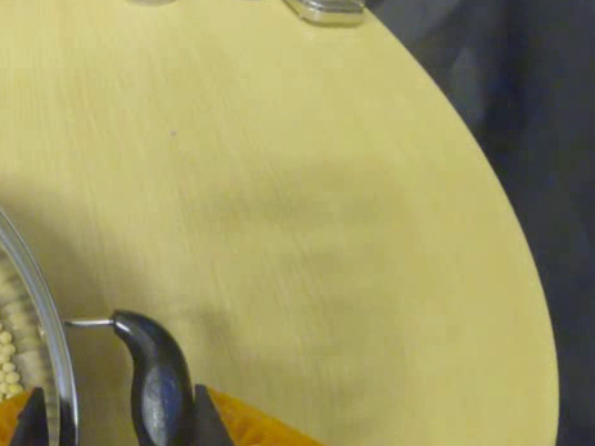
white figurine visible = Nope
